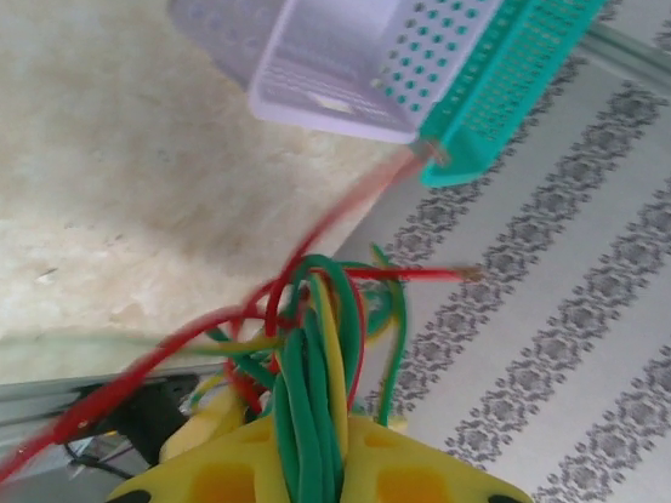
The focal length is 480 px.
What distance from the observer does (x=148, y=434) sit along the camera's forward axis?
1.579 ft

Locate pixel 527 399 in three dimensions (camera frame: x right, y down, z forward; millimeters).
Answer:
(283, 219, 712)

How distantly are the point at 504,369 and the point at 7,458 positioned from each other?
636 mm

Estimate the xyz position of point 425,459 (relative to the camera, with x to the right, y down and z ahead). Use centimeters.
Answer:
(1.4, 3.2, 7.2)

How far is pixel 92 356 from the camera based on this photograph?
1.355 feet

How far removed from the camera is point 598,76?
0.76 metres

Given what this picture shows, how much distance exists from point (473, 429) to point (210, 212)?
53.7 cm

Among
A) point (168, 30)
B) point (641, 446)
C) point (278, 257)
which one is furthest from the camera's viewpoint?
point (641, 446)

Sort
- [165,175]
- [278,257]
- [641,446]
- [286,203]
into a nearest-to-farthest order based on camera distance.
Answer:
[165,175], [286,203], [278,257], [641,446]

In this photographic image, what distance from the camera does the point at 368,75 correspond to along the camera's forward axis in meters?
0.46

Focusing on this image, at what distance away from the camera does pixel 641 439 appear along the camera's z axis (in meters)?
0.67

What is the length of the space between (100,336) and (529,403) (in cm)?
59.9

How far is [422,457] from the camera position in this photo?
0.07 meters

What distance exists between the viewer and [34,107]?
0.24 metres

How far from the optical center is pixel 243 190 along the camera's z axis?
0.44 meters

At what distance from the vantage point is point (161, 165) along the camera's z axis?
33.7 centimetres

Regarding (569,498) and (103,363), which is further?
(569,498)

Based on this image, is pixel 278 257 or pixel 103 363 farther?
pixel 278 257

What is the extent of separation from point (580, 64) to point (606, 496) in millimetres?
645

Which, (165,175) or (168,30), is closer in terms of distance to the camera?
(168,30)

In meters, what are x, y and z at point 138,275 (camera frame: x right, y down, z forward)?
(-0.166, 0.020, 0.394)

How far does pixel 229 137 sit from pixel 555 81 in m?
0.62

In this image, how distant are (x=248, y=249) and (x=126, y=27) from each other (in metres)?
0.29
